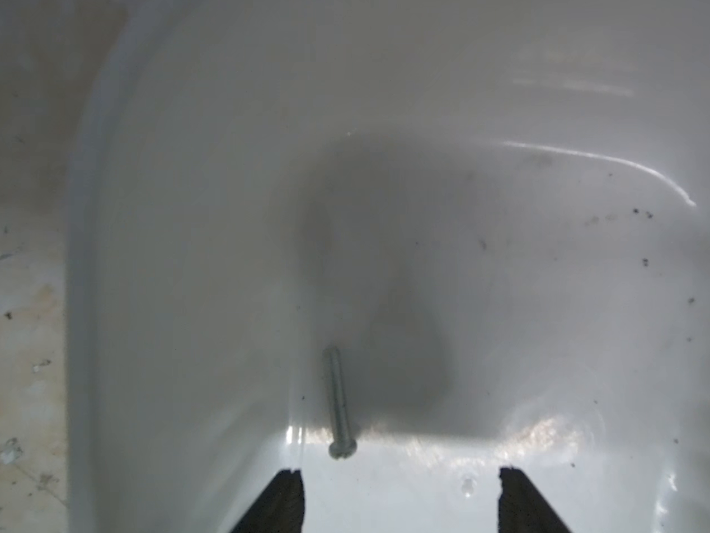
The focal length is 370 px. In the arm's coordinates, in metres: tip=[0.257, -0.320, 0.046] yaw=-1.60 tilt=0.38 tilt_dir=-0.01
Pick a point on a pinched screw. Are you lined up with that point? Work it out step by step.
Pinched screw: at (343, 446)
Spot straight below the gripper: (409, 424)
Gap right in the image: about -0.023 m
Gap up in the image: about -0.008 m
Image right, in the arm's axes = (cos(yaw), sin(yaw)) = (cos(-1.60), sin(-1.60)) = (-0.029, -1.000)
Image up, in the arm's axes = (-sin(yaw), cos(yaw)) = (1.000, -0.029)
Move = gap right * image right + gap up * image up = -0.023 * (-0.029, -1.000) + (-0.008) * (1.000, -0.029) = (-0.007, 0.023) m
New position = tip + move = (0.257, -0.320) + (-0.007, 0.023) = (0.250, -0.297) m
Distance to move = sqrt((-0.007)^2 + 0.023^2) = 0.024 m
Lined up (within 0.02 m)? 0.024 >= 0.02, so no
